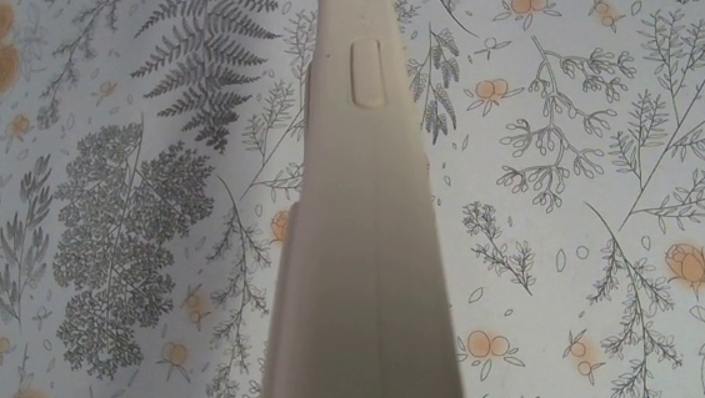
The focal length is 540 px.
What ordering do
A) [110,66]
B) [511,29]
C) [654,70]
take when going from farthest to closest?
1. [110,66]
2. [511,29]
3. [654,70]

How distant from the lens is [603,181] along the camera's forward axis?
278 mm

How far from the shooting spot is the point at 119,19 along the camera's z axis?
14.47 inches

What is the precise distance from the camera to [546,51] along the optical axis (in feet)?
0.996

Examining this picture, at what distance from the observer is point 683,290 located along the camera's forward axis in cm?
25.7

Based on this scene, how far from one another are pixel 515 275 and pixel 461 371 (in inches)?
2.17

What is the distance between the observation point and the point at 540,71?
30.1 cm

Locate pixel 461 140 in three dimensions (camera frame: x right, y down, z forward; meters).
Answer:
(0.060, -0.032, 0.298)

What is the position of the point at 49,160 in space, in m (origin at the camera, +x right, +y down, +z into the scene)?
(-0.196, -0.025, 0.347)

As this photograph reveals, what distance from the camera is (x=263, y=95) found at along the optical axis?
330 millimetres

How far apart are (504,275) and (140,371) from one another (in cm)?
20.4

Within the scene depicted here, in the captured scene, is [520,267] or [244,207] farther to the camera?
[244,207]

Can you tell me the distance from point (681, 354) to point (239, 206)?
238mm

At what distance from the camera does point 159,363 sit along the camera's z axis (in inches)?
11.64

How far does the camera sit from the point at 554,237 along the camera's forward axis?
10.83 inches

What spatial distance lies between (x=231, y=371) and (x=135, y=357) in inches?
2.30

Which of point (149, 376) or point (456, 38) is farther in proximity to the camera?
point (456, 38)

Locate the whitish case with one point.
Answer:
[366, 275]
